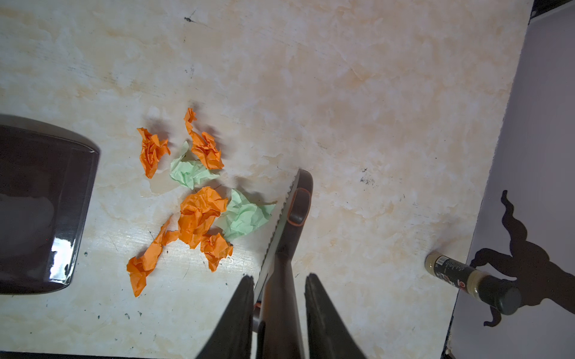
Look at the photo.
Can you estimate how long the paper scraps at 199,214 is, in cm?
Probably 7.2 cm.

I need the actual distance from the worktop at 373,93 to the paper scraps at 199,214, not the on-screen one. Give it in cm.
Looks like 30.6 cm.

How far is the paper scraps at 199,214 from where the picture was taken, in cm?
25.7 cm, roughly.

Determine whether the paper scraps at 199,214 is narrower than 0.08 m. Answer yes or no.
yes

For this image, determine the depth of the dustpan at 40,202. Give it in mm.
Roughly 226 mm from the viewpoint.

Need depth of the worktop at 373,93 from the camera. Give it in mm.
Somewhere near 318 mm.

